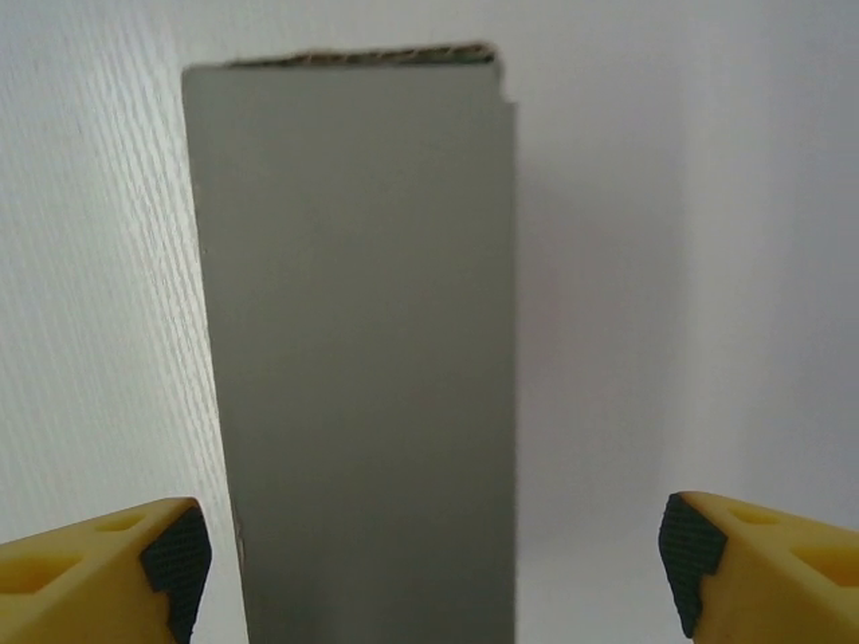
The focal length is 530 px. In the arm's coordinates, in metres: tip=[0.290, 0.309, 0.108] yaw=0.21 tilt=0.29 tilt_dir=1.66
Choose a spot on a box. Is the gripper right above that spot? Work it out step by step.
Box: pixel (353, 173)
Where the gripper would land: (427, 384)
Error right in the image ≈ -0.010 m
Error up in the image ≈ 0.057 m
Image right, in the arm's axes = (cos(yaw), sin(yaw)) = (cos(0.21), sin(0.21)) = (0.978, 0.208)
Image up, in the arm's axes = (-sin(yaw), cos(yaw)) = (-0.208, 0.978)
Move = error right × image right + error up × image up = -0.010 × (0.978, 0.208) + 0.057 × (-0.208, 0.978) = (-0.022, 0.054) m
New position = tip + move = (0.290, 0.309) + (-0.022, 0.054) = (0.268, 0.363) m
Length of the move = √((-0.022)² + 0.054²) = 0.058 m
Lined up (within 0.02 m)? 0.058 ≥ 0.02, so no
